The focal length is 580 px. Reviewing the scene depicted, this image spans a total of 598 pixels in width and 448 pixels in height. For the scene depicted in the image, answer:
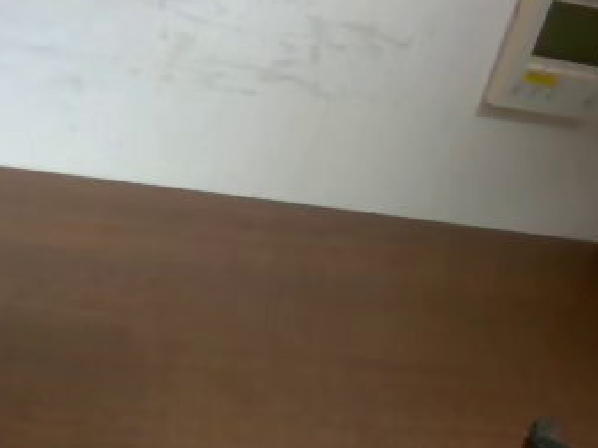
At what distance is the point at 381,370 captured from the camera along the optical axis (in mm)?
411

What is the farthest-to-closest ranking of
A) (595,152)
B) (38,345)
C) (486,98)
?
(595,152), (486,98), (38,345)

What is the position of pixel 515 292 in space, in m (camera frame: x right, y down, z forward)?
(0.203, 0.066, 0.572)

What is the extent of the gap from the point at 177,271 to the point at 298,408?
16.8 cm

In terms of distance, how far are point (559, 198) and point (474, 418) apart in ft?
1.333

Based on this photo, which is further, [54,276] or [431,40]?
[431,40]

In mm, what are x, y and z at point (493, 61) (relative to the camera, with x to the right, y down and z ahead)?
(195, -165, 621)

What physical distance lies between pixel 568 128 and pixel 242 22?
0.376 m

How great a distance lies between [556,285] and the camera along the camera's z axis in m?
0.610

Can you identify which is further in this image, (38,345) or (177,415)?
(38,345)

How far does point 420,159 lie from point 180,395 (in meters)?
0.415

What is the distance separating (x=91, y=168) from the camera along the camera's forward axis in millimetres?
589

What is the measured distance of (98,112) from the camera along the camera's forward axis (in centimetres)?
56.7

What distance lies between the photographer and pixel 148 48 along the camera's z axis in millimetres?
550

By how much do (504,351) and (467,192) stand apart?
25.4 centimetres

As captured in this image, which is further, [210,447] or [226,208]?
[226,208]

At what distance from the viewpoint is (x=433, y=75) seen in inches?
24.25

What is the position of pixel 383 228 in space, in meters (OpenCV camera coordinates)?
(0.089, 0.006, 0.640)

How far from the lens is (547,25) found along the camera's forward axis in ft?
1.988

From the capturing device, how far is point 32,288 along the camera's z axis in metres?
0.399

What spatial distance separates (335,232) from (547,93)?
0.265 metres

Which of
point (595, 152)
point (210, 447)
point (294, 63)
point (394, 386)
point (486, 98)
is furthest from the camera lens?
point (595, 152)

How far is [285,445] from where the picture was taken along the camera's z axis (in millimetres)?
326
